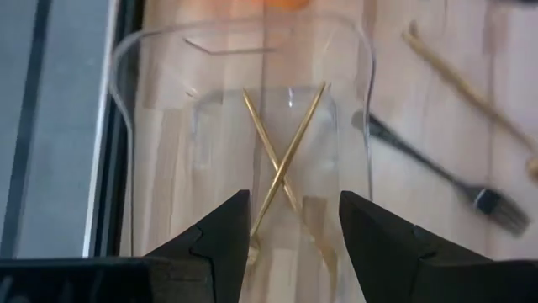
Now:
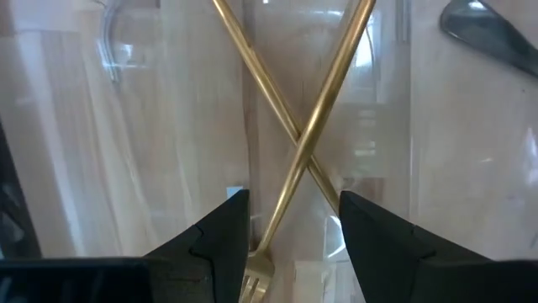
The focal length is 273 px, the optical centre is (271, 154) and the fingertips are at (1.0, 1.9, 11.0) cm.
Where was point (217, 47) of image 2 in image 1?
[246, 123]
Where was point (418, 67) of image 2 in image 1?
[342, 142]
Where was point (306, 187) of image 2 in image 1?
[281, 198]
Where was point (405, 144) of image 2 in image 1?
[335, 180]
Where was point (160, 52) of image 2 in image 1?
[219, 122]
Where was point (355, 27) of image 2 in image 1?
[306, 117]
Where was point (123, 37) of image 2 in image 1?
[203, 113]
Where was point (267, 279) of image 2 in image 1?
[255, 255]
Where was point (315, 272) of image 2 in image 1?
[286, 256]
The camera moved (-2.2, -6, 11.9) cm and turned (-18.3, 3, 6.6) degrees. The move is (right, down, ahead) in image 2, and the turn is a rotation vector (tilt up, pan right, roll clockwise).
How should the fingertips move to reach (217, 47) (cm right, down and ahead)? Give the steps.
Match in image 1: (246, 123)
Lens distortion: small
With the camera's turn undone = (246, 123) rotated by (18.3, -3, -6.6) degrees = (219, 32)
Shift in y = 32 - 47 = -15 px
Pixels from centre = 32 - 154 = -122 px
Depth = (focal length · move down - pixels from centre · move ahead) / shift = (273 · (-6) - (-122) · 11.9) / (-15) = (-1638 - (-1451.8)) / (-15) = -186.2 / (-15) = 12.4 cm
Right of the camera = (x - centre x) · depth / focal length = (217 - 271) · 12.4 / 273 = -2.5 cm
Down from the camera = (y - centre y) · depth / focal length = (47 - 154) · 12.4 / 273 = -4.9 cm
From the fingertips = (right, down, depth) - fingertips = (-2.5, -4.9, 12.4) - (1.0, 1.9, 11.0) = (-3.5, -6.8, 1.4) cm
Would closing now pinch that exact spot? no
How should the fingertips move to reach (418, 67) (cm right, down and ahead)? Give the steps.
Match in image 1: (342, 142)
Lens distortion: small
With the camera's turn undone = (342, 142) rotated by (18.3, -3, -6.6) degrees = (324, 43)
Shift in x = 324 - 418 = -94 px
Pixels from centre = 324 - 271 = 53 px
Depth = (focal length · move right - pixels from centre · move ahead) / shift = (273 · (-2.2) - 53 · 11.9) / (-94) = (-600.6 - 630.7) / (-94) = -1231.3 / (-94) = 13.1 cm
Right of the camera = (x - centre x) · depth / focal length = (418 - 271) · 13.1 / 273 = 7.1 cm
Down from the camera = (y - centre y) · depth / focal length = (67 - 154) · 13.1 / 273 = -4.2 cm
From the fingertips = (right, down, depth) - fingertips = (7.1, -4.2, 13.1) - (1.0, 1.9, 11.0) = (6.1, -6.1, 2.1) cm
Would closing now pinch that exact spot? no
